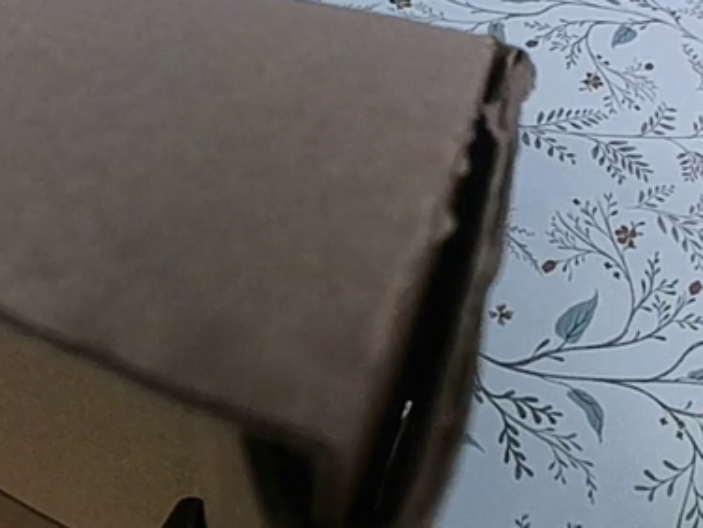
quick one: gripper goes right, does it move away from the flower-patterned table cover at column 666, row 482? no
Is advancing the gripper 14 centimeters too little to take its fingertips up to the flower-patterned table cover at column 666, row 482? no
